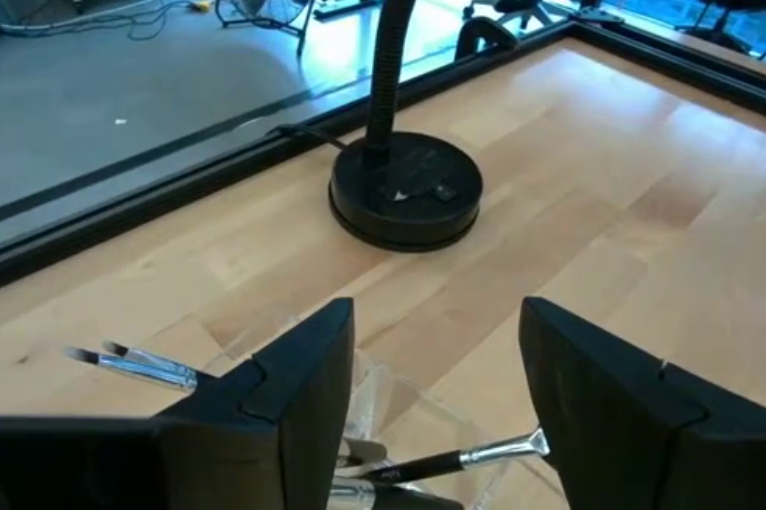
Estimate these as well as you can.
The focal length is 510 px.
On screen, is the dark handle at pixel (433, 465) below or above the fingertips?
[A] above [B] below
B
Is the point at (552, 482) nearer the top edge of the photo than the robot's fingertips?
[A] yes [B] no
B
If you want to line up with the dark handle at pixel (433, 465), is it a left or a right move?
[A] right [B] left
A
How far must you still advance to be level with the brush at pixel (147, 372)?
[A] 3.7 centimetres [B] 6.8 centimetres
B
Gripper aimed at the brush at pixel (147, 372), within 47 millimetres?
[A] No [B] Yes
A
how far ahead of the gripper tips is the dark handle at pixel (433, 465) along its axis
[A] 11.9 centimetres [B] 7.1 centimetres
B
